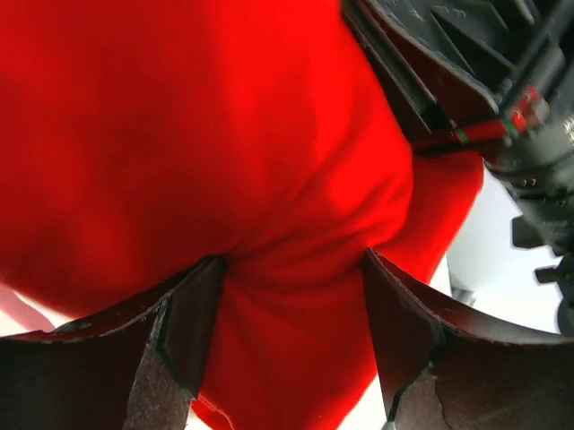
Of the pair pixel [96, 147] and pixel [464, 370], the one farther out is pixel [96, 147].
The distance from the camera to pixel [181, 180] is 4.6 in.
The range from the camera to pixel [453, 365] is 2.6 in.
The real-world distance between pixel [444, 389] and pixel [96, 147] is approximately 4.5 in.
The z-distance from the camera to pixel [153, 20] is 4.2 in.
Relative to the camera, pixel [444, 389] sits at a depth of 2.7 in.
